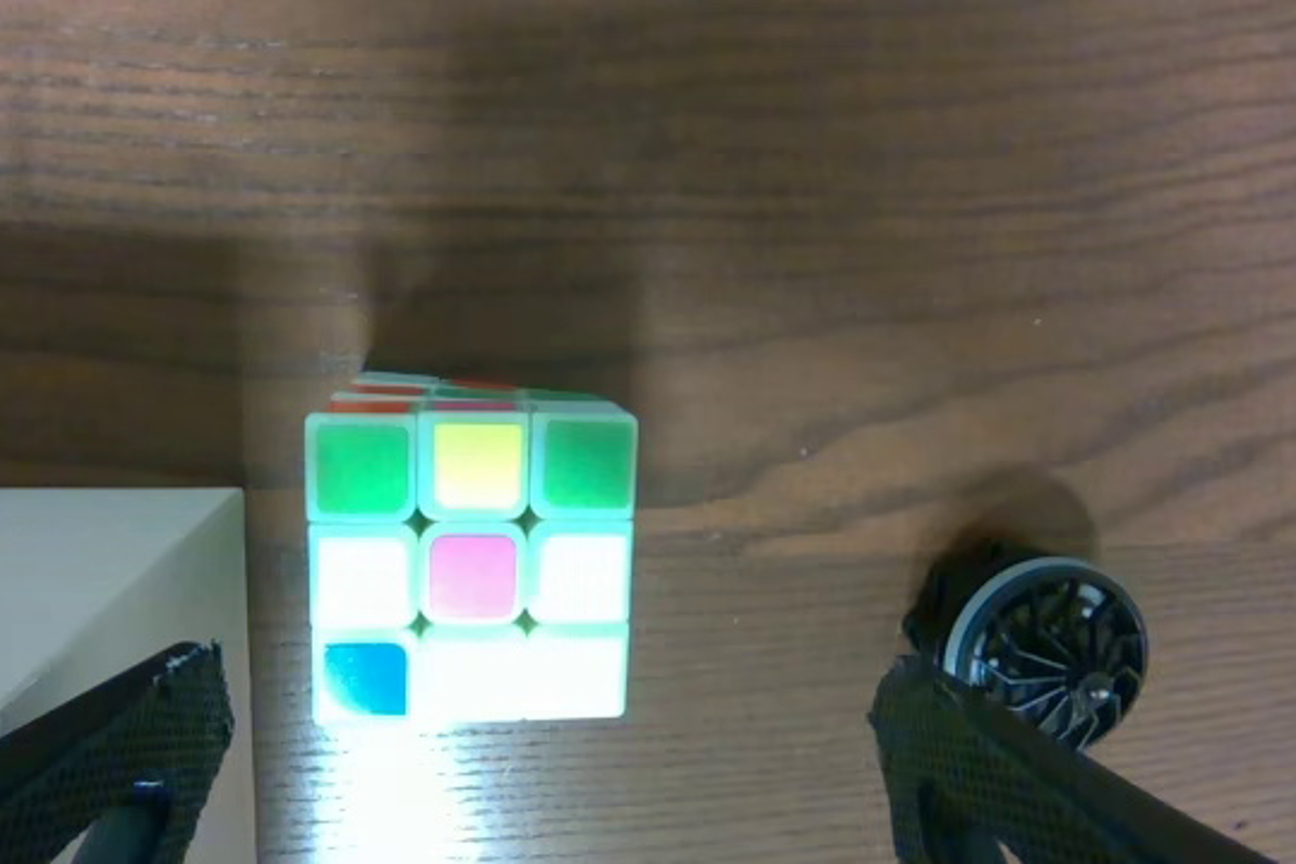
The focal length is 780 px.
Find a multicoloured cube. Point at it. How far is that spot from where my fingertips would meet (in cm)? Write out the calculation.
Where the fingertips would meet: at (540, 714), depth ≈ 9.5 cm
Multicoloured cube: at (466, 471), depth ≈ 13.0 cm
Forward = object depth − fingertip depth = 13.0 − 9.5 = 3.5 cm
Right of the fingertips ≈ -1.2 cm
Down from the fingertips ≈ -2.8 cm
Distance = √(forward² + right² + down²) = √(3.5² + (-1.2)² + (-2.8)²) = 4.6 cm
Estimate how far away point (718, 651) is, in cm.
20.1
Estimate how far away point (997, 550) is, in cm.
19.9
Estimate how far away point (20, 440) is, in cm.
17.6
